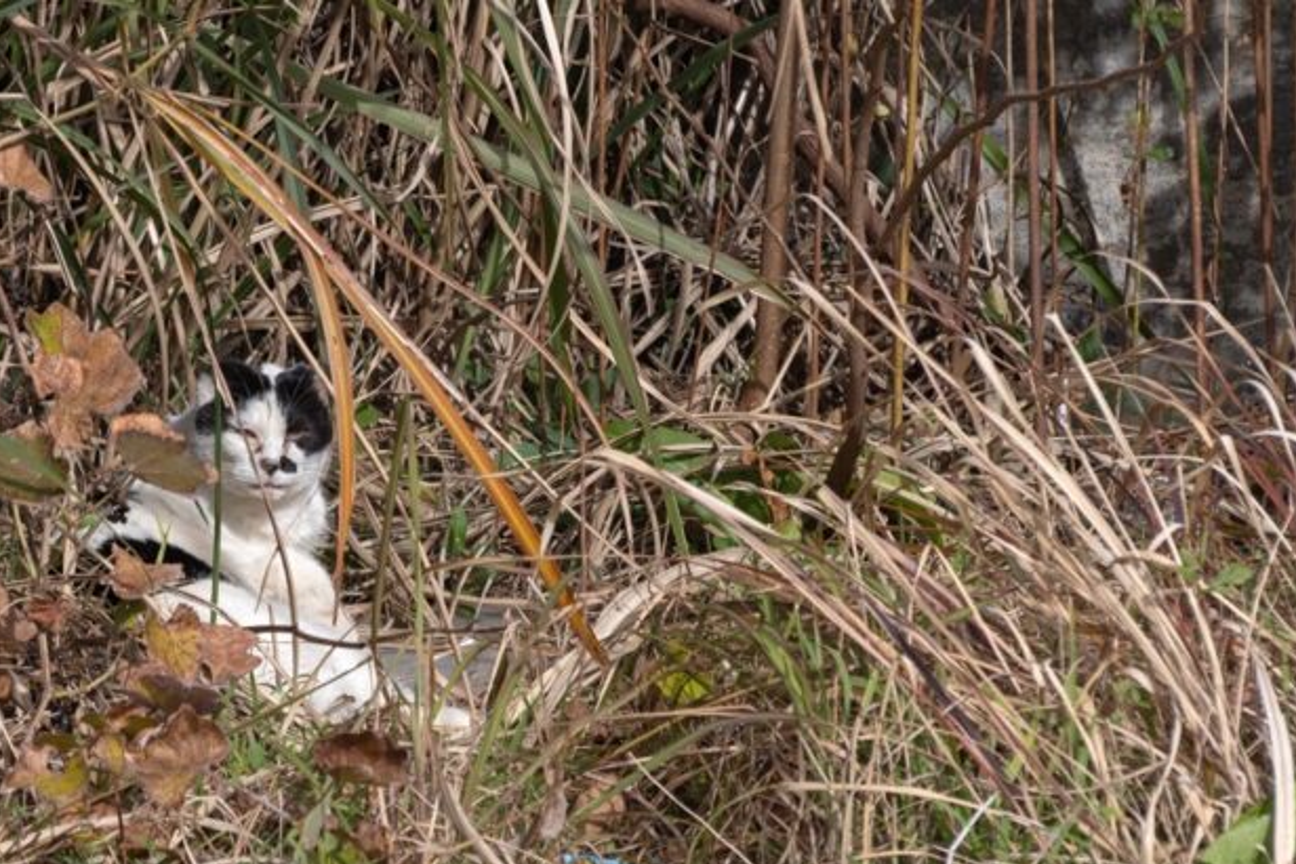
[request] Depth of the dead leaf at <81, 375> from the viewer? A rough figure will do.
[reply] By my estimate, the dead leaf at <81, 375> is 1.8 meters from the camera.
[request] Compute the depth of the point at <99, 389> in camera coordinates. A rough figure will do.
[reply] The point at <99, 389> has a depth from the camera of 1.8 meters.
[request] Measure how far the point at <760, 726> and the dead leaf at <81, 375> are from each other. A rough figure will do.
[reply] The estimated distance from the dead leaf at <81, 375> to the point at <760, 726> is 0.5 meters.
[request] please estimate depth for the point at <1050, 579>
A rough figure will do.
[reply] By my estimate, the point at <1050, 579> is 1.9 meters from the camera.
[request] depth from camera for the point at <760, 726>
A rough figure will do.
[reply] By my estimate, the point at <760, 726> is 2.0 meters from the camera.
